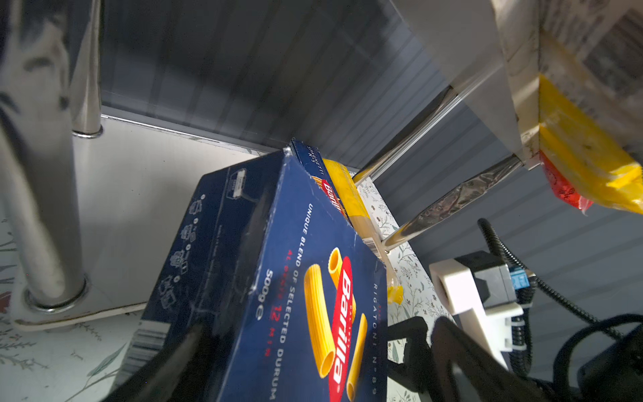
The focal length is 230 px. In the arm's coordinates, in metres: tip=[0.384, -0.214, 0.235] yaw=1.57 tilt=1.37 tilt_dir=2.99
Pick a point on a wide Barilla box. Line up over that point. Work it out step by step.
Wide Barilla box: at (271, 271)
Going straight down, the gripper lands at: (294, 346)
Offset right in the image ≈ -0.025 m
Offset up in the image ≈ 0.019 m
Image right, in the arm's axes = (cos(yaw), sin(yaw)) = (cos(1.57), sin(1.57)) = (0.001, 1.000)
Image up, in the arm's axes = (-sin(yaw), cos(yaw)) = (-1.000, 0.001)
Move = offset right × image right + offset up × image up = -0.025 × (0.001, 1.000) + 0.019 × (-1.000, 0.001) = (-0.019, -0.025) m
Goal = tip + move = (0.384, -0.214) + (-0.019, -0.025) = (0.365, -0.239) m
Distance to move = √((-0.019)² + (-0.025)²) = 0.031 m
Lined up to begin with (within 0.02 m)? 0.031 ≥ 0.02, so no
